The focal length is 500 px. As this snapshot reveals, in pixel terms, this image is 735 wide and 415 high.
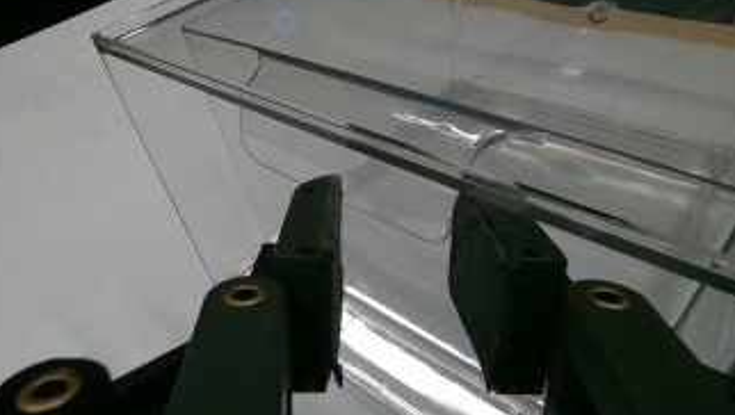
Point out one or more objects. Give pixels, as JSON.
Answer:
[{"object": "box", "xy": [512, 101]}]

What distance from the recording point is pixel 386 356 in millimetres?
180

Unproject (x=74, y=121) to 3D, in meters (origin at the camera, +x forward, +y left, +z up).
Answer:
(0.330, 0.199, 0.058)

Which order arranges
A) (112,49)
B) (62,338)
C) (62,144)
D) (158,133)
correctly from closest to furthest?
(112,49) → (158,133) → (62,338) → (62,144)

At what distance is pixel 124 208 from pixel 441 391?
0.187 m

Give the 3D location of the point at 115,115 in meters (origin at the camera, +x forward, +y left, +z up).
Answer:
(0.330, 0.171, 0.063)

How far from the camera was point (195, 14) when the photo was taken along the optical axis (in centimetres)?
15.0

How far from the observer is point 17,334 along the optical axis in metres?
0.205

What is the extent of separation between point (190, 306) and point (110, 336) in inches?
1.30

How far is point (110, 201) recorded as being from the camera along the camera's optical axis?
10.34 inches

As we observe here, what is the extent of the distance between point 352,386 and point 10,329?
0.151 meters

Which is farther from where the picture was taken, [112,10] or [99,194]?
[112,10]

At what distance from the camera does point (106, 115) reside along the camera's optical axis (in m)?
0.332

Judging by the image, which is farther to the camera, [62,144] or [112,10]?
[112,10]

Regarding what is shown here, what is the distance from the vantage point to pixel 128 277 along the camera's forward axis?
0.221 meters

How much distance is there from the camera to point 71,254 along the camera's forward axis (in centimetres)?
23.6

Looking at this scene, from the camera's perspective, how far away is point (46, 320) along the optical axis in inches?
8.19

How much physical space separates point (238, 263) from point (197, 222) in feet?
0.098
